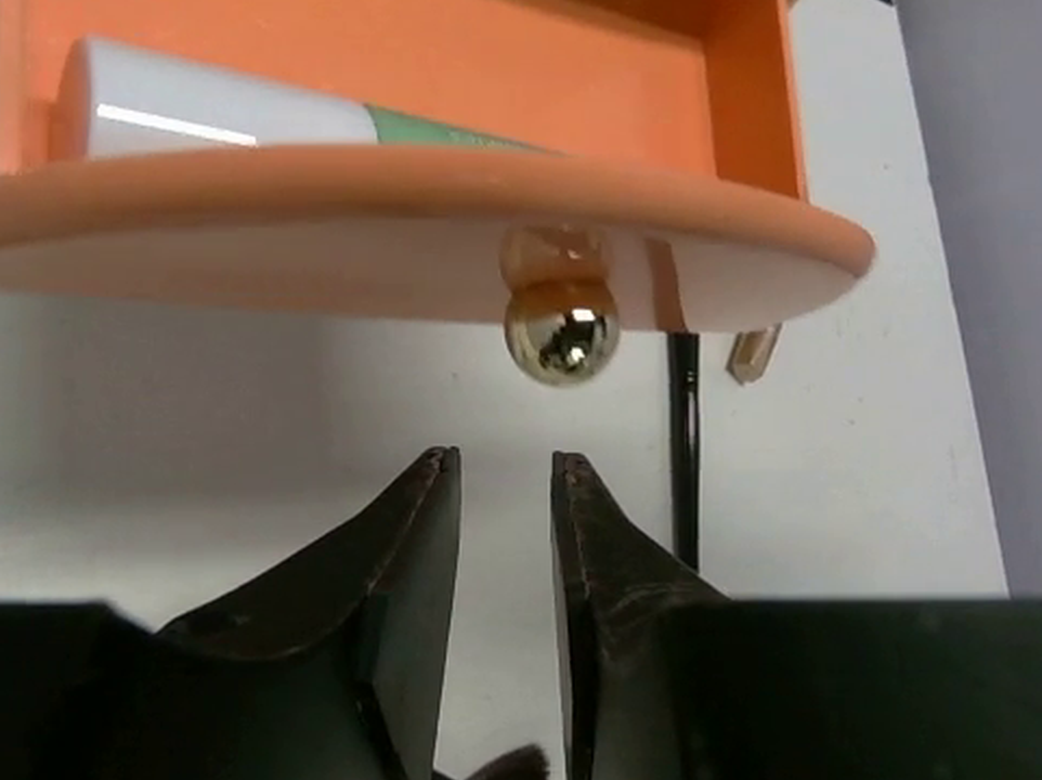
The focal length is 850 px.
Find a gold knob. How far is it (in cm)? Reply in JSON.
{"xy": [557, 323], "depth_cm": 15.6}
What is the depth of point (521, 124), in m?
0.206
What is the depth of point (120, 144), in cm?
12.1
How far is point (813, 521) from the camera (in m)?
0.547
